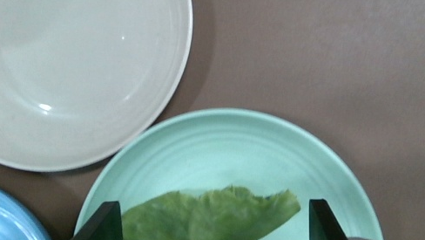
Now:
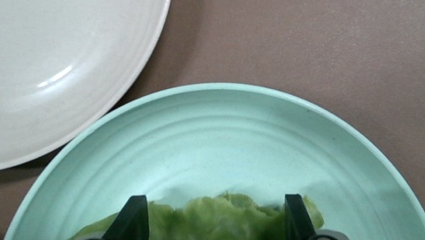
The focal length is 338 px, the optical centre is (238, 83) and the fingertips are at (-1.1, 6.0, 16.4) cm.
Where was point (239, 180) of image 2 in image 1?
[240, 176]
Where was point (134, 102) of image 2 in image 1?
[166, 122]
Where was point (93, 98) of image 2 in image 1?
[134, 114]
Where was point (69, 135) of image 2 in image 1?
[119, 145]
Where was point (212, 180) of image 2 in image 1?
[221, 175]
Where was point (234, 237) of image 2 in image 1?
[236, 218]
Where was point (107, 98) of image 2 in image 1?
[145, 116]
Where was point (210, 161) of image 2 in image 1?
[219, 162]
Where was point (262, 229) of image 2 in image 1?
[256, 212]
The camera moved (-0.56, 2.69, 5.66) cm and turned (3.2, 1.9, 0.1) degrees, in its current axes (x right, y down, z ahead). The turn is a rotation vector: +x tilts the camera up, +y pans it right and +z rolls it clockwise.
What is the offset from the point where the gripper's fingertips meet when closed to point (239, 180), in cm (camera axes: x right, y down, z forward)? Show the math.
In image 1: (240, 176)
Lens distortion: small
Corrected for the turn = (240, 176) rotated by (-3.2, -1.9, -0.1) degrees = (229, 197)
Shift in y = 197 − 180 = 17 px
Pixels from centre = 197 − 83 = 114 px
Depth = (focal length × move down − pixels from centre × move ahead) ÷ shift = (338 × 2.69 − 114 × 5.66) ÷ 17 = (909.22 − 645.24) ÷ 17 = 263.98 ÷ 17 = 15.5 cm
Right of the camera = (x − centre x) × depth ÷ focal length = (239 − 238) × 15.5 ÷ 338 = 0.0 cm
Down from the camera = (y − centre y) × depth ÷ focal length = (180 − 83) × 15.5 ÷ 338 = 4.4 cm
Offset = (right, down, depth) − fingertips = (0.0, 4.4, 15.5) − (-1.1, 6.0, 16.4) = (1.1, -1.6, -0.9) cm
If I closed now, would that point be between the fingertips? maybe
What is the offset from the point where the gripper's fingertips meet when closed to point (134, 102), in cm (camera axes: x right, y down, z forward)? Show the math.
In image 1: (166, 122)
Lens distortion: small
Corrected for the turn = (166, 122) rotated by (-3.2, -1.9, -0.1) degrees = (154, 142)
Shift in y = 142 − 102 = 40 px
Pixels from centre = 142 − 83 = 59 px
Depth = (focal length × move down − pixels from centre × move ahead) ÷ shift = (338 × 2.69 − 59 × 5.66) ÷ 40 = (909.22 − 333.94) ÷ 40 = 575.28 ÷ 40 = 14.4 cm
Right of the camera = (x − centre x) × depth ÷ focal length = (134 − 238) × 14.4 ÷ 338 = -4.4 cm
Down from the camera = (y − centre y) × depth ÷ focal length = (102 − 83) × 14.4 ÷ 338 = 0.8 cm
Offset = (right, down, depth) − fingertips = (-4.4, 0.8, 14.4) − (-1.1, 6.0, 16.4) = (-3.3, -5.2, -2.0) cm
If I closed now, would that point be between the fingertips? no
